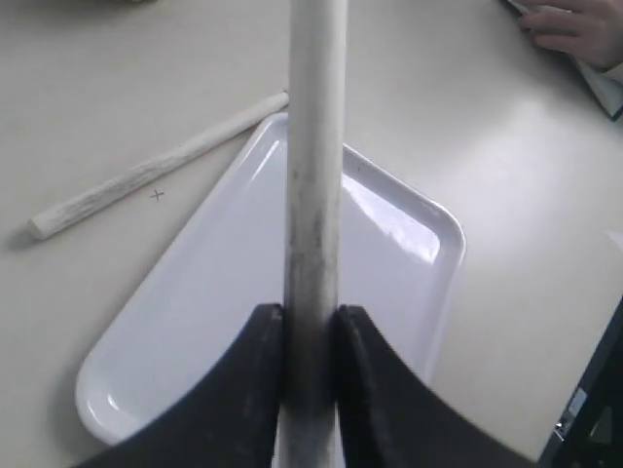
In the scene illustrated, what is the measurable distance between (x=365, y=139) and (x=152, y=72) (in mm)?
181

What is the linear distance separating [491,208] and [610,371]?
0.163 metres

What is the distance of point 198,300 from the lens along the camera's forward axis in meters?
0.304

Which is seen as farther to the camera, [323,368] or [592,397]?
[592,397]

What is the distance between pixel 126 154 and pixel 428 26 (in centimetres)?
35.8

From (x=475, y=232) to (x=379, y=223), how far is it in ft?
0.313

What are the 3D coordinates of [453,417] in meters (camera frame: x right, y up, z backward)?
(0.021, -0.031, -0.072)

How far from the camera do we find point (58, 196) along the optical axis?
11.87 inches

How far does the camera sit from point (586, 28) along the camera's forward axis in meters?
0.523

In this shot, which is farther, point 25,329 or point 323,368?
point 25,329

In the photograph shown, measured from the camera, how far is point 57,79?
1.104 ft

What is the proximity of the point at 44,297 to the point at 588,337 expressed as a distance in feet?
1.354

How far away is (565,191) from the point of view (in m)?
0.483

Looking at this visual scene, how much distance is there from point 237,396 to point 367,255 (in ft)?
0.960

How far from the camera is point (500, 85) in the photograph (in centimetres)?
52.3

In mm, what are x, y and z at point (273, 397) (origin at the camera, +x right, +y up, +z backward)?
(-7, -36, -93)

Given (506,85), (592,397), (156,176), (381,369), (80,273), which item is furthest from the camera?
(506,85)

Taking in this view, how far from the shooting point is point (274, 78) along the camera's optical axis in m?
0.410

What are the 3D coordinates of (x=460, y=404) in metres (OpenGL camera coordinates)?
(0.106, -0.134, -0.339)

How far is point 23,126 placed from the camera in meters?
0.314

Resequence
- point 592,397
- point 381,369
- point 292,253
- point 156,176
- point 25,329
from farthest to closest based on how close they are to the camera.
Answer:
point 592,397
point 156,176
point 25,329
point 292,253
point 381,369

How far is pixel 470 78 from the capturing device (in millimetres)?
509

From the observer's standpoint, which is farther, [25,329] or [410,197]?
[410,197]
